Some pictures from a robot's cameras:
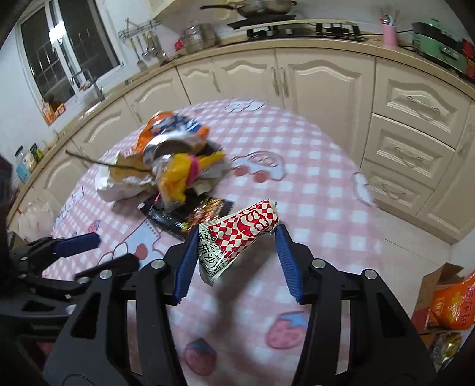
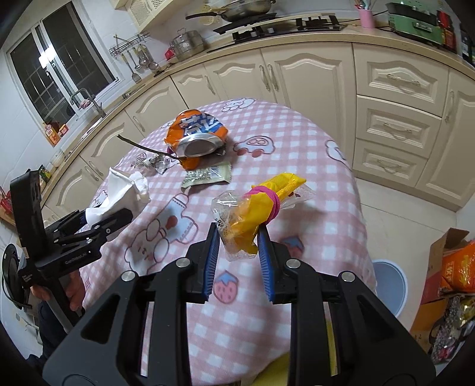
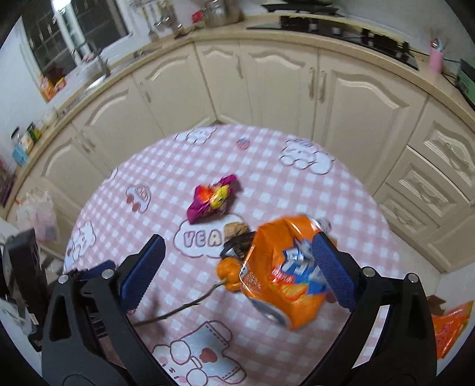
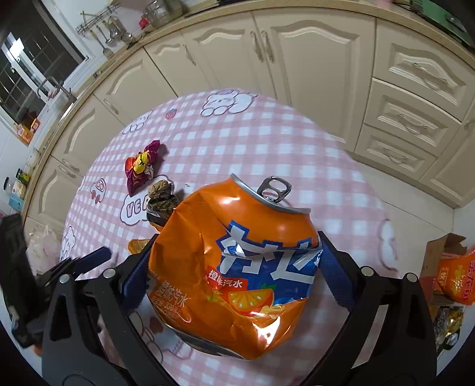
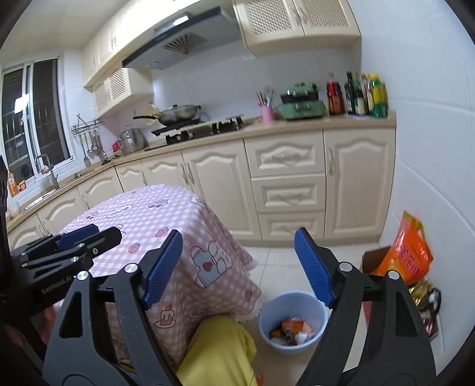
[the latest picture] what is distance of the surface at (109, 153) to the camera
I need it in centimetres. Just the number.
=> 179.7
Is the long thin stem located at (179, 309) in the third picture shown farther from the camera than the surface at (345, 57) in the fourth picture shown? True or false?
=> False
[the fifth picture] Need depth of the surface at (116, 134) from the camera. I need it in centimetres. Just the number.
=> 188.2
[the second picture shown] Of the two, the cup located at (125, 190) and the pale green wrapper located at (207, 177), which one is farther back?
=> pale green wrapper
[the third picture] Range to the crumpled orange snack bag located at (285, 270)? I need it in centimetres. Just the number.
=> 13.1
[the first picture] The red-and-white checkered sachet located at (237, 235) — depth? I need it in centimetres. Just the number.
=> 11.3
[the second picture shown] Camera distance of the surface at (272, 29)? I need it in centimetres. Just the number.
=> 61.5
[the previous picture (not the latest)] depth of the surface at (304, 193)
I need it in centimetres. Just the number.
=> 15.0
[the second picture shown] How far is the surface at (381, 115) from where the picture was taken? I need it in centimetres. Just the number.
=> 54.7
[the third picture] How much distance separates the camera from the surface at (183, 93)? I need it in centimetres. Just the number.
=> 106.5
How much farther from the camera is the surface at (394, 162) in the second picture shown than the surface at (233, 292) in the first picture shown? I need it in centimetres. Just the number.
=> 52.5
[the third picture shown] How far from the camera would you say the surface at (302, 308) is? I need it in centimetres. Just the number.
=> 10.8
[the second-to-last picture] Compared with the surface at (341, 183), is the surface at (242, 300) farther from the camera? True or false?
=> False
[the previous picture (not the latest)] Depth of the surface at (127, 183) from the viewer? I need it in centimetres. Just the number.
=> 20.9
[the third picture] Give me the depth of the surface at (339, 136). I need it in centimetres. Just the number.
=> 68.3
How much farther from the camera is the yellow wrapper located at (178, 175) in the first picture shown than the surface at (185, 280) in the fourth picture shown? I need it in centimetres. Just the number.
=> 7.1
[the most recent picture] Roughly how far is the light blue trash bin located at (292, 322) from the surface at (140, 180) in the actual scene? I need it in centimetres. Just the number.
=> 137.6
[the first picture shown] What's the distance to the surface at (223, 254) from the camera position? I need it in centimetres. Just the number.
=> 10.6
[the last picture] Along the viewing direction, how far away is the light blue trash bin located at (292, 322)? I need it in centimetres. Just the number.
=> 59.6
